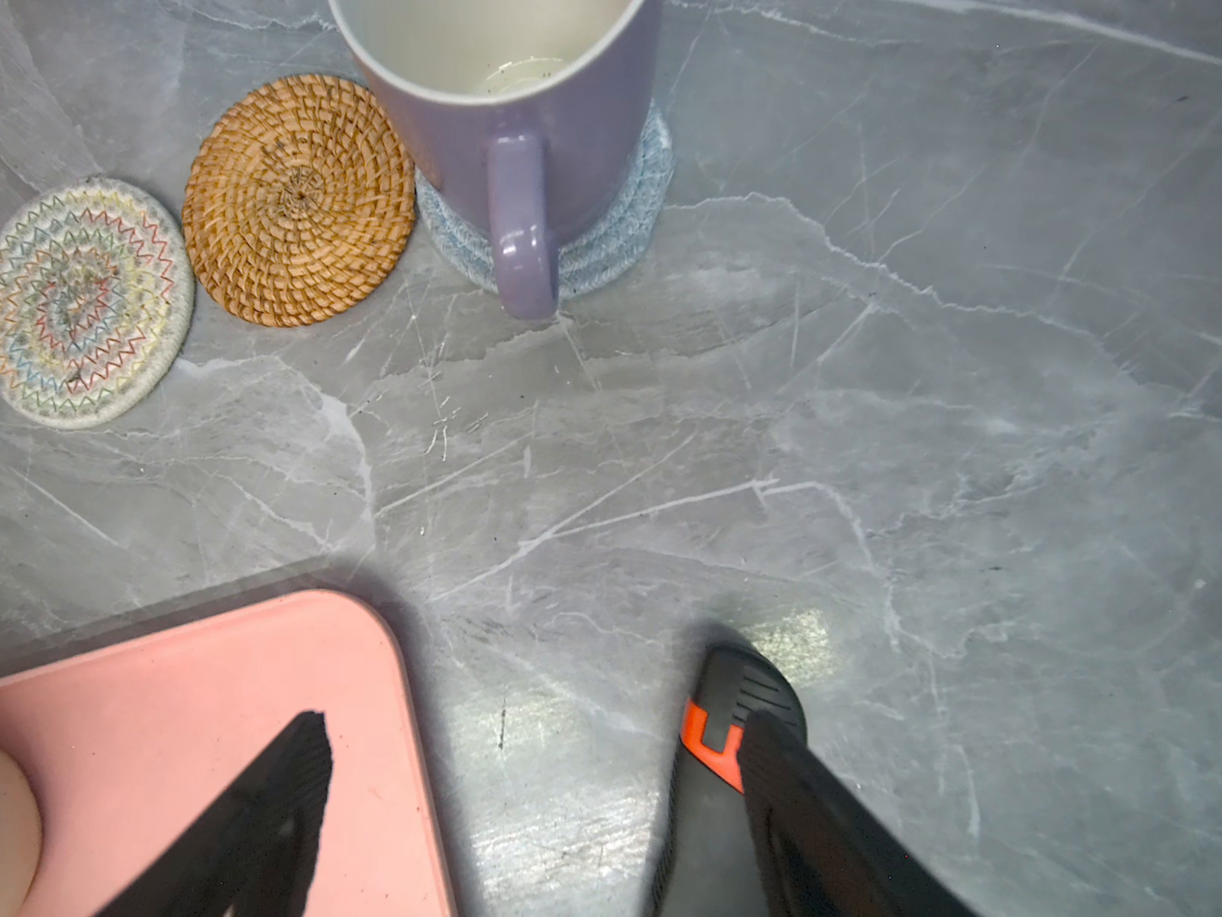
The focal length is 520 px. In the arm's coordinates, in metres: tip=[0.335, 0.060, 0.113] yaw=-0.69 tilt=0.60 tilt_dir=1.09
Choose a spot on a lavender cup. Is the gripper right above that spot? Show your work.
Lavender cup: at (446, 127)
Where the gripper would land: (575, 621)
Error right in the picture ≈ -0.025 m
Error up in the picture ≈ 0.128 m
Picture right, in the arm's axes = (cos(yaw), sin(yaw)) = (cos(-0.69), sin(-0.69)) = (0.771, -0.637)
Picture up, in the arm's axes = (-sin(yaw), cos(yaw)) = (0.637, 0.771)
Move = error right * picture right + error up * picture up = -0.025 * (0.771, -0.637) + 0.128 * (0.637, 0.771) = (0.062, 0.115) m
New position = tip + move = (0.335, 0.060) + (0.062, 0.115) = (0.397, 0.175) m
Length of the move = sqrt(0.062^2 + 0.115^2) = 0.131 m
Lined up (within 0.02 m)? 0.131 >= 0.02, so no
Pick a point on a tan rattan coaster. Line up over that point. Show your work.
Tan rattan coaster: at (299, 199)
Where the gripper would land: (575, 621)
Error right in the picture ≈ -0.116 m
Error up in the picture ≈ 0.165 m
Picture right, in the arm's axes = (cos(yaw), sin(yaw)) = (cos(-0.69), sin(-0.69)) = (0.771, -0.637)
Picture up, in the arm's axes = (-sin(yaw), cos(yaw)) = (0.637, 0.771)
Move = error right * picture right + error up * picture up = -0.116 * (0.771, -0.637) + 0.165 * (0.637, 0.771) = (0.016, 0.201) m
New position = tip + move = (0.335, 0.060) + (0.016, 0.201) = (0.351, 0.261) m
Length of the move = sqrt(0.016^2 + 0.201^2) = 0.202 m
Already lined up (within 0.02 m)? 0.202 >= 0.02, so no
